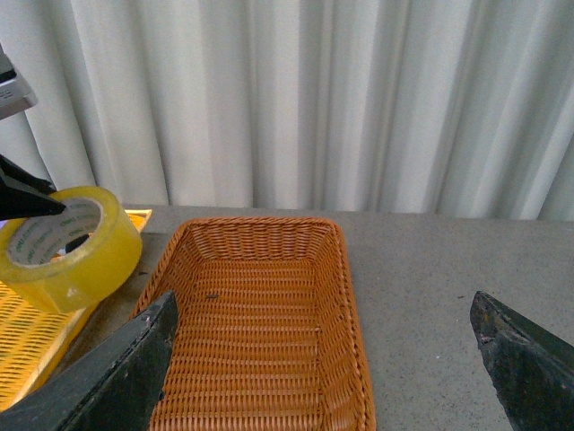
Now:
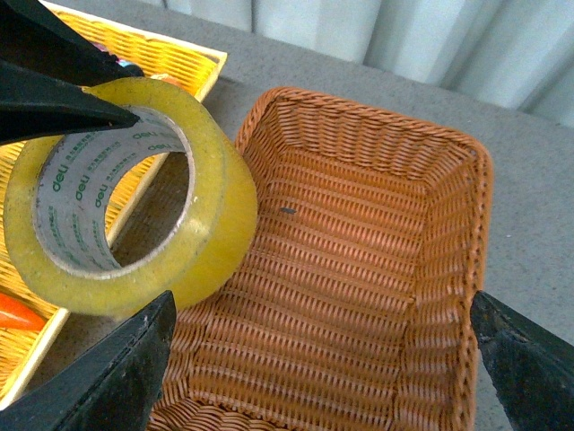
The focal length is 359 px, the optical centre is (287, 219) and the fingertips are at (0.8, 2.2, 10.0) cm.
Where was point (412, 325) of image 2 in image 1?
[321, 344]
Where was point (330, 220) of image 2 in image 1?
[245, 295]
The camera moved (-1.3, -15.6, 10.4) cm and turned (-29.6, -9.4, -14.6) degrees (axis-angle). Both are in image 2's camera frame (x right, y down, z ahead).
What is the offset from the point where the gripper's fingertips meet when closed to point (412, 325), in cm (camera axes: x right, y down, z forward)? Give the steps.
Same point in image 1: (321, 344)
Lens distortion: small
With the camera's turn undone = (321, 344) rotated by (29.6, 9.4, 14.6) degrees = (371, 167)
Shift in y = 167 - 325 = -158 px
Pixels from centre = 167 - 219 = -52 px
Depth = (focal length * move down - pixels from centre * move ahead) / shift = (359 * (-15.6) - (-52) * 10.4) / (-158) = (-5600.4 - (-540.8)) / (-158) = -5059.6 / (-158) = 32.0 cm
Right of the camera = (x - centre x) * depth / focal length = (412 - 287) * 32.0 / 359 = 11.1 cm
Down from the camera = (y - centre y) * depth / focal length = (325 - 219) * 32.0 / 359 = 9.4 cm
Offset = (right, down, depth) - fingertips = (11.1, 9.4, 32.0) - (0.8, 2.2, 10.0) = (10.3, 7.2, 22.0) cm
If I closed now, would that point be between the fingertips? no
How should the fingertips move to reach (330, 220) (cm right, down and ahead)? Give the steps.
Same point in image 1: (245, 295)
Lens distortion: small
With the camera's turn undone = (245, 295) rotated by (29.6, 9.4, 14.6) degrees = (311, 101)
Shift in y = 101 - 220 = -119 px
Pixels from centre = 101 - 219 = -118 px
Depth = (focal length * move down - pixels from centre * move ahead) / shift = (359 * (-15.6) - (-118) * 10.4) / (-119) = (-5600.4 - (-1227.2)) / (-119) = -4373.2 / (-119) = 36.7 cm
Right of the camera = (x - centre x) * depth / focal length = (330 - 287) * 36.7 / 359 = 4.4 cm
Down from the camera = (y - centre y) * depth / focal length = (220 - 219) * 36.7 / 359 = 0.1 cm
Offset = (right, down, depth) - fingertips = (4.4, 0.1, 36.7) - (0.8, 2.2, 10.0) = (3.6, -2.1, 26.7) cm
If I closed now, would that point be between the fingertips? no
